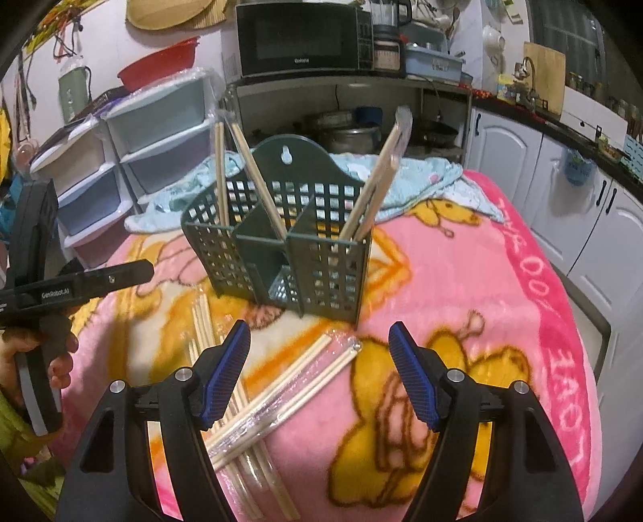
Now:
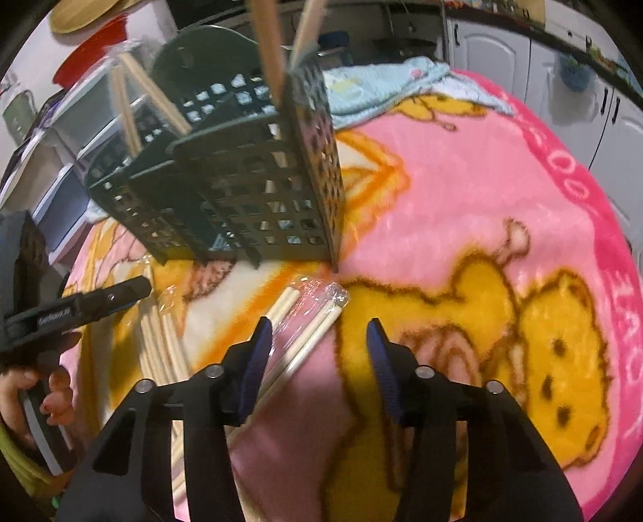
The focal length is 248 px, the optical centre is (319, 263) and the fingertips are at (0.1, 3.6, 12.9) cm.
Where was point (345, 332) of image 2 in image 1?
[357, 367]
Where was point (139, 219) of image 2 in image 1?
[212, 259]
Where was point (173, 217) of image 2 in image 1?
[254, 270]
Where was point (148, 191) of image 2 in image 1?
[244, 249]
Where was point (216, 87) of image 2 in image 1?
[303, 186]
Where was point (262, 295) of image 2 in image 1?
[304, 336]
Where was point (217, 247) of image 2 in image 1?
[275, 297]
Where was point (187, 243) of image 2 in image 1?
[251, 289]
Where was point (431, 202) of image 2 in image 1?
[423, 293]
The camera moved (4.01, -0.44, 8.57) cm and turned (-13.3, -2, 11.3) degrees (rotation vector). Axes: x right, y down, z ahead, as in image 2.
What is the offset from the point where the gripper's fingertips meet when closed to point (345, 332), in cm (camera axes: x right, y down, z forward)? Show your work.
Match in image 1: (357, 367)
Lens distortion: too large to triangulate
Depth by eye ≈ 13.5 cm
Right of the camera = (x - centre x) · depth / focal length = (345 - 319) · 13.5 / 248 = 1.4 cm
Down from the camera = (y - centre y) · depth / focal length = (332 - 263) · 13.5 / 248 = 3.8 cm
From the fingertips = (right, down, depth) - fingertips = (1.4, 3.8, 13.5) - (0.1, 3.6, 12.9) = (1.3, 0.2, 0.6) cm
Between the fingers? maybe
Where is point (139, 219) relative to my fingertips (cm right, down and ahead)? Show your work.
Match in image 1: (212, 259)
Lens distortion: too large to triangulate
Depth by eye ≈ 14.7 cm
Right of the camera ≈ -13.5 cm
Down from the camera ≈ -3.3 cm
From the fingertips = (right, down, depth) - fingertips = (-13.5, -3.3, 14.7) - (0.1, 3.6, 12.9) = (-13.6, -6.9, 1.8) cm
Between the fingers? no
